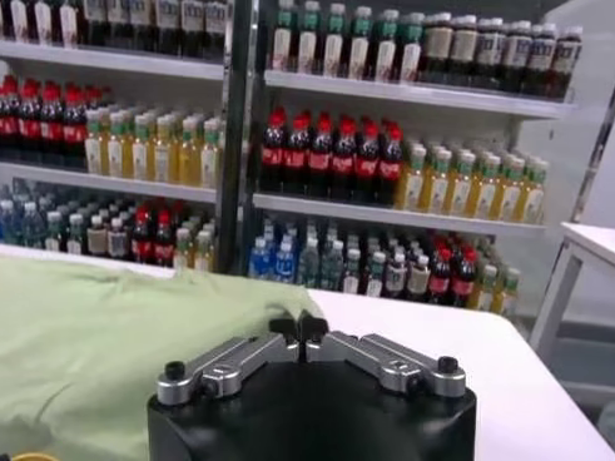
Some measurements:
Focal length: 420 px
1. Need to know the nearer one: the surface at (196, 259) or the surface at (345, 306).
The surface at (345, 306).
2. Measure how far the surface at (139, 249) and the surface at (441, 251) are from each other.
Approximately 3.2 ft.
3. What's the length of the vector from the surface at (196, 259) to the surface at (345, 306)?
Approximately 3.0 ft.
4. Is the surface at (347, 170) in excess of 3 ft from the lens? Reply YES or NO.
YES.
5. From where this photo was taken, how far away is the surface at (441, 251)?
Approximately 4.4 ft.
